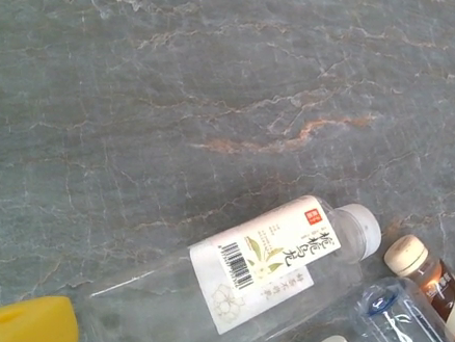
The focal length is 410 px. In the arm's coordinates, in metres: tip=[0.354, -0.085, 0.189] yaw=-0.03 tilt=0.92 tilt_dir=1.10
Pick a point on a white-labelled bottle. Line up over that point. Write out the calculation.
White-labelled bottle: pixel (175, 317)
Where the gripper would land: (150, 316)
Error right in the image ≈ 0.012 m
Error up in the image ≈ -0.001 m
Image right, in the arm's axes = (cos(yaw), sin(yaw)) = (cos(-0.03), sin(-0.03)) = (1.000, -0.030)
Image up, in the arm's axes = (-sin(yaw), cos(yaw)) = (0.030, 1.000)
Move = error right × image right + error up × image up = 0.012 × (1.000, -0.030) + (-0.001) × (0.030, 1.000) = (0.012, -0.001) m
Target = tip + move = (0.354, -0.085) + (0.012, -0.001) = (0.366, -0.086) m
Length of the move = √(0.012² + (-0.001)²) = 0.012 m
Lined up before the move (within 0.02 m)? 0.012 < 0.02, so yes
